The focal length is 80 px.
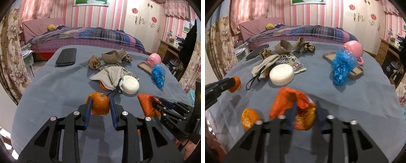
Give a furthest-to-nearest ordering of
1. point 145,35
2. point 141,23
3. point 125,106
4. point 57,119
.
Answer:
point 145,35, point 141,23, point 125,106, point 57,119

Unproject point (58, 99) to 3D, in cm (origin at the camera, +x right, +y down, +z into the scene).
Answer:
(-10.1, 4.8, 16.1)

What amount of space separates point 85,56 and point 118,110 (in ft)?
0.979

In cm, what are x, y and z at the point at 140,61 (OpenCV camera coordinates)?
(21.3, -9.9, 37.2)

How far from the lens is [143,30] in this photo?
1.850 meters

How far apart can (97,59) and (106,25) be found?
9.444 feet

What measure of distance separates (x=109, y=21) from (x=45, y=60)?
2.492 m

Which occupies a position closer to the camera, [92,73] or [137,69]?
[92,73]

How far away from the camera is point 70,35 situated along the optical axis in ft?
3.114

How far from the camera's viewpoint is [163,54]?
4.913ft

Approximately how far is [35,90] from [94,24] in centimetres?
302.4

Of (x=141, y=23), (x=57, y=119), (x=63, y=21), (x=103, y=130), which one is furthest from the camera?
(x=63, y=21)

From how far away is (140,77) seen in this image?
26.9 centimetres

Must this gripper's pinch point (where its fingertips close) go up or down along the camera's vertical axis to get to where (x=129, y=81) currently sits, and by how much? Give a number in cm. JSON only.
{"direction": "up", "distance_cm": 3.0}

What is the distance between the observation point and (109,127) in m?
0.129

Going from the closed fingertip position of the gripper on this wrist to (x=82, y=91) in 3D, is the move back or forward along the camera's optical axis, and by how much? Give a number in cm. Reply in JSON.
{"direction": "forward", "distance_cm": 6.0}

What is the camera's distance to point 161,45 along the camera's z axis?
153.2cm

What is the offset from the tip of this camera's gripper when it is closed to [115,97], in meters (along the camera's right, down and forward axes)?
(0.037, 0.010, 0.057)

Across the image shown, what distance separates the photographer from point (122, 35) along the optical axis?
1.024m

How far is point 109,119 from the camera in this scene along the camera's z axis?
143 millimetres

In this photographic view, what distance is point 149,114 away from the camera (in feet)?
0.473

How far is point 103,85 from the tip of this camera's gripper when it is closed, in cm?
6.3

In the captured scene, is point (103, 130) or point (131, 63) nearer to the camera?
point (103, 130)

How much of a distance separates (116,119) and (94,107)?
0.053 metres

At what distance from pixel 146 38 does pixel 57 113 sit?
2.883 m

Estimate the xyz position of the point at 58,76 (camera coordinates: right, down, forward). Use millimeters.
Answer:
(-131, -10, 215)

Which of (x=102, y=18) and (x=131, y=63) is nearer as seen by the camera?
(x=131, y=63)
